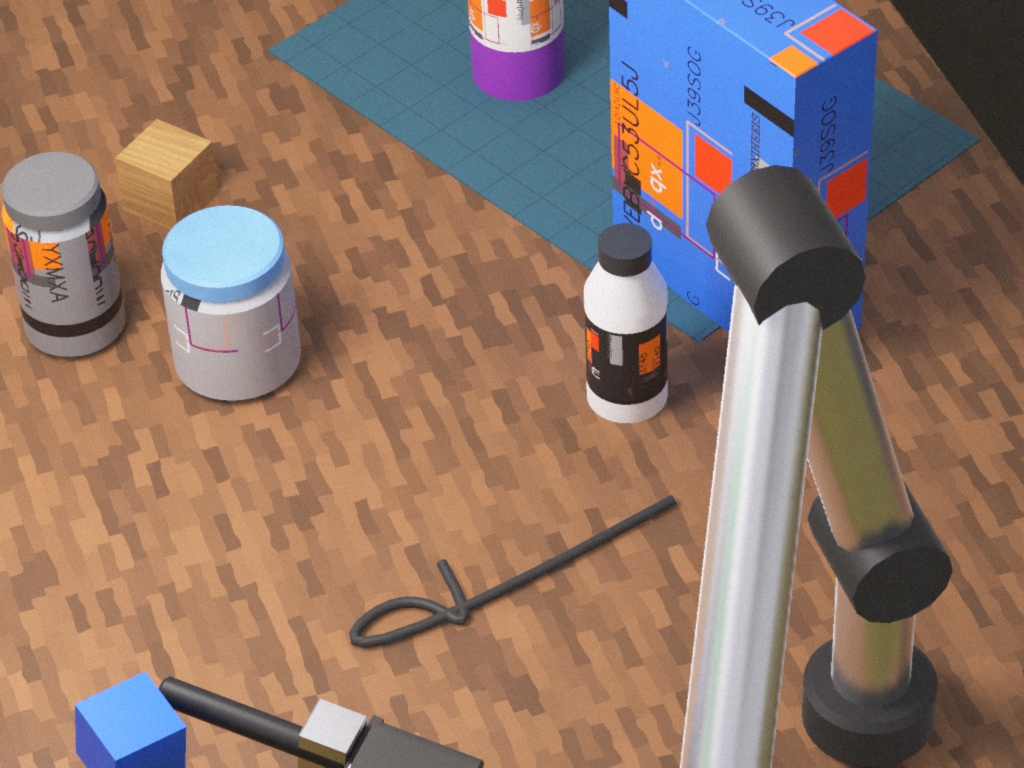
How far away does the spot at <853, 217> sit from the point where this was shot, in meters?
Approximately 1.8 m.
Distance of the spot at <927, 663> relative to the cube at <166, 174>, in meters?
About 0.6 m.
What's the distance to the cube at <166, 174> from the camera position, in meters?
Estimated at 2.0 m.
Give me the depth of the jar at <230, 303>. Measure in meters.
1.8 m from the camera.
Could you figure out which of the spot at <927, 663> and the spot at <736, 628> is farther away?
The spot at <927, 663>.
So how far away from us is the spot at <496, 339> in this picture, in meters?
About 1.9 m from the camera.
